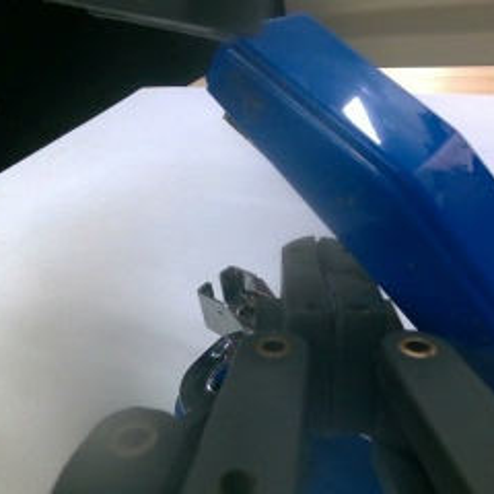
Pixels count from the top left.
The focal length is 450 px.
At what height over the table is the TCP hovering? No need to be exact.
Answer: The tool tip's height over the table is 49 millimetres.
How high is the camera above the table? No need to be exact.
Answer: The camera is 124 millimetres above the table.
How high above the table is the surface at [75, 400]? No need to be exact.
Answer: Measured up from the table, the surface at [75, 400] is at 0 millimetres.
